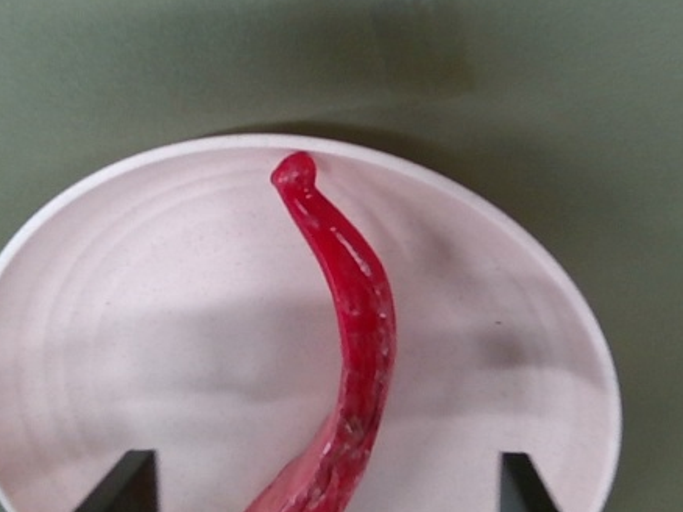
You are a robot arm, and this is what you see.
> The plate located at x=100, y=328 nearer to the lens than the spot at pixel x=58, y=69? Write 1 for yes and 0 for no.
0
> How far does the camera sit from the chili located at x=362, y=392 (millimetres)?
About 172 millimetres.
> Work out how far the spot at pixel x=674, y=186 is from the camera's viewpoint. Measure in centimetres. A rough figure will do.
About 17 centimetres.
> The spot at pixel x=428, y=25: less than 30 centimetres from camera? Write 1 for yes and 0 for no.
1
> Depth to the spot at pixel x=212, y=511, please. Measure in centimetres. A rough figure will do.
About 23 centimetres.
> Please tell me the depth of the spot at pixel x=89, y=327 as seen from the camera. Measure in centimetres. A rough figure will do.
About 19 centimetres.
